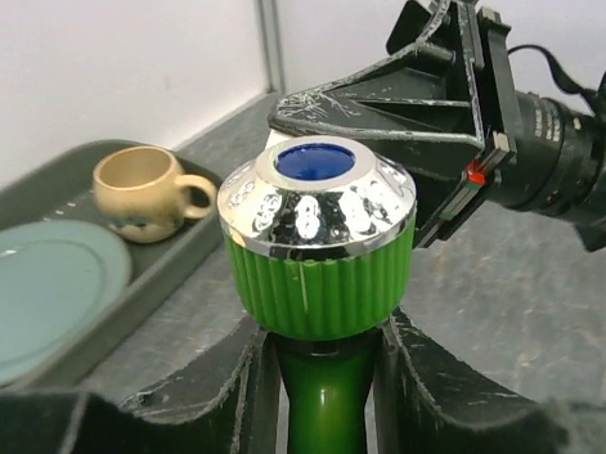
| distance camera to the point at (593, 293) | 49 cm |
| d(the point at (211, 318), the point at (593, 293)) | 39 cm |
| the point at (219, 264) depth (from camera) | 57 cm |
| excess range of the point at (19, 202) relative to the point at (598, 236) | 35 cm |
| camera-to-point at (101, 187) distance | 55 cm |
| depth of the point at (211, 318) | 51 cm |
